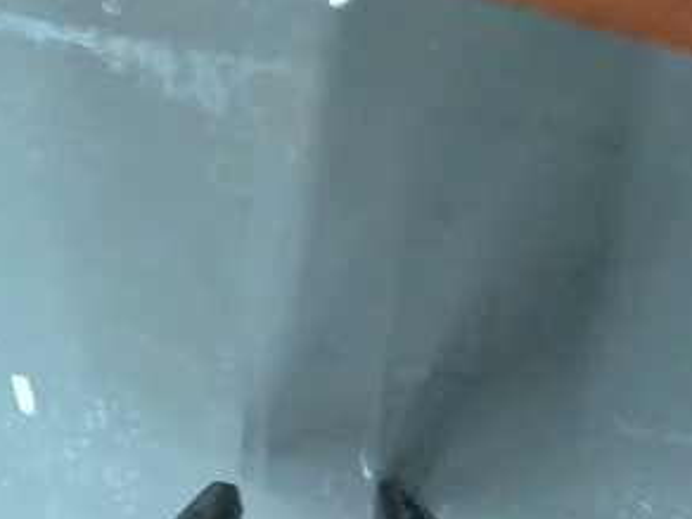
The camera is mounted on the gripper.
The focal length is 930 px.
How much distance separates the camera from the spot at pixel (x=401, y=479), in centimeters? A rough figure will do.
14 centimeters.
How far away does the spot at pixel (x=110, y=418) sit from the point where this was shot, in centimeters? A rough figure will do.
16 centimeters.
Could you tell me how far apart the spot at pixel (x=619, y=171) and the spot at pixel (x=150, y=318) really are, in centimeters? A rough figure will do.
7 centimeters.
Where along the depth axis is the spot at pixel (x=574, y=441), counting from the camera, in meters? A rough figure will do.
0.13 meters.
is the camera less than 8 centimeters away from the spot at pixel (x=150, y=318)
No.
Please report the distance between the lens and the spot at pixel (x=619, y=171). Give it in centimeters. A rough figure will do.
11 centimeters.
